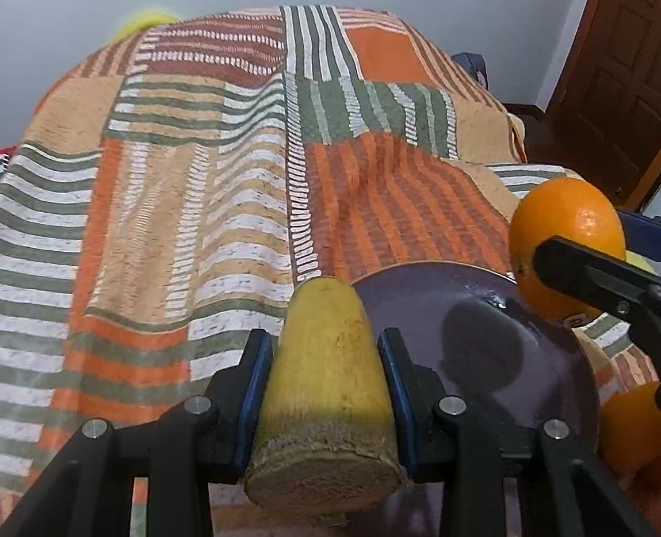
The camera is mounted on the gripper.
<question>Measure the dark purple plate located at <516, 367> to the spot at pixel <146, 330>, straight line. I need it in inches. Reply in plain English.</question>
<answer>The spot at pixel <146, 330> lies at a distance from the dark purple plate located at <516, 367> of about 9.3 inches.</answer>
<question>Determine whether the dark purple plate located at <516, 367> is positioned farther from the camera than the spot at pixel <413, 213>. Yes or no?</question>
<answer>No</answer>
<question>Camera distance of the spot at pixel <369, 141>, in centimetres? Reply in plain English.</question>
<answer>From the lens, the spot at pixel <369, 141> is about 31.0 centimetres away.</answer>
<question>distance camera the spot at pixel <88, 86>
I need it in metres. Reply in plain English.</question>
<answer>The range from the camera to the spot at pixel <88, 86> is 0.287 metres.</answer>
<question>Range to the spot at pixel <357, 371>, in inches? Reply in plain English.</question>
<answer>The camera sees the spot at pixel <357, 371> at a depth of 3.5 inches.</answer>
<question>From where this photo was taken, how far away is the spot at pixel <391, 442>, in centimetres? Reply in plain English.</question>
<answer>The z-distance from the camera to the spot at pixel <391, 442> is 7.3 centimetres.</answer>
